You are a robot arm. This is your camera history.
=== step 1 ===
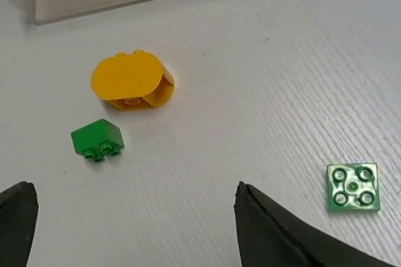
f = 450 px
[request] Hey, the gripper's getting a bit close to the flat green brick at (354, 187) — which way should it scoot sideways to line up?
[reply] right
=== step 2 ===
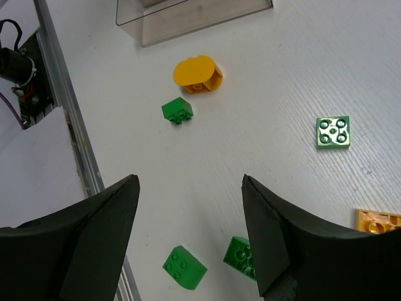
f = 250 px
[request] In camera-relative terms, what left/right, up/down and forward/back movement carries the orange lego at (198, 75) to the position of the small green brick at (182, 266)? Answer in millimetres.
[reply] left: 20 millimeters, down: 246 millimeters, back: 22 millimeters
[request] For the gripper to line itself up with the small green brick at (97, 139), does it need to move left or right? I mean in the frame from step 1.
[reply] left
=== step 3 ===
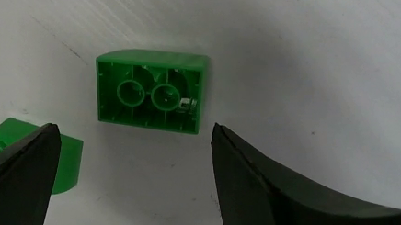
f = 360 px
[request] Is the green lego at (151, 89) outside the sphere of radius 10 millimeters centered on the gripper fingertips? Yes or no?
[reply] yes
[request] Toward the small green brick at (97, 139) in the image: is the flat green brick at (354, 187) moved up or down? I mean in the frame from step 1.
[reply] up
